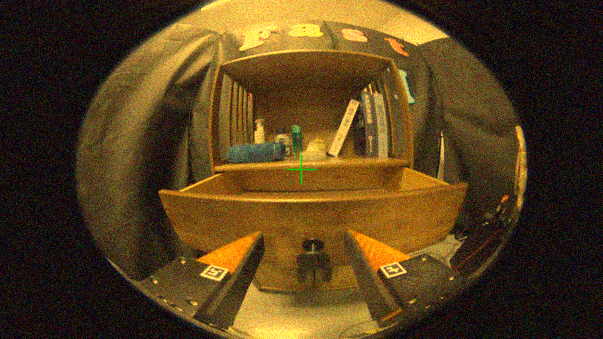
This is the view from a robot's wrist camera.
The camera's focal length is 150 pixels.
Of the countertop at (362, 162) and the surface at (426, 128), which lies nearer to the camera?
Weighing the countertop at (362, 162) against the surface at (426, 128) for camera distance, the nearer is the countertop at (362, 162).

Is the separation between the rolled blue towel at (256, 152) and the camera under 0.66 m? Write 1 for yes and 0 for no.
1

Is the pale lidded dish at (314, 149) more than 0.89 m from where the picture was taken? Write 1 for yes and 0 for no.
0

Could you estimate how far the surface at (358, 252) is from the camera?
The surface at (358, 252) lies at roughly 0.098 m from the camera.

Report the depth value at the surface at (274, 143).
The range from the camera to the surface at (274, 143) is 0.426 m.

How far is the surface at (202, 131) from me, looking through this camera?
The camera's distance to the surface at (202, 131) comes out to 0.635 m.

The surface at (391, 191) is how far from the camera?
The surface at (391, 191) has a depth from the camera of 0.409 m.

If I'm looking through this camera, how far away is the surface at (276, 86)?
The distance from the camera to the surface at (276, 86) is 0.558 m.

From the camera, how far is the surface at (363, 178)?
The distance between the lens and the surface at (363, 178) is 0.473 m.

